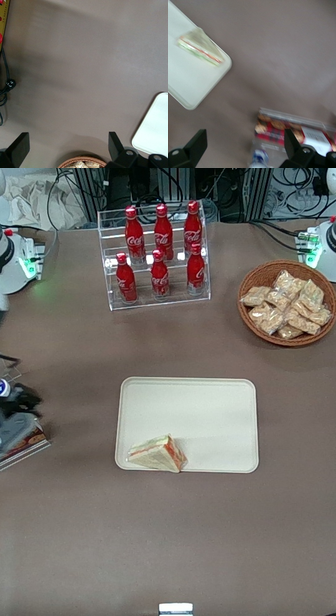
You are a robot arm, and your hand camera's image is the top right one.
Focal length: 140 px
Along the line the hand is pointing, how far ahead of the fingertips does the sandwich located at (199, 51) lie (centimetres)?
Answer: About 28.7 centimetres
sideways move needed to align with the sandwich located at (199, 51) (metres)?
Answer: 0.168 metres to the left
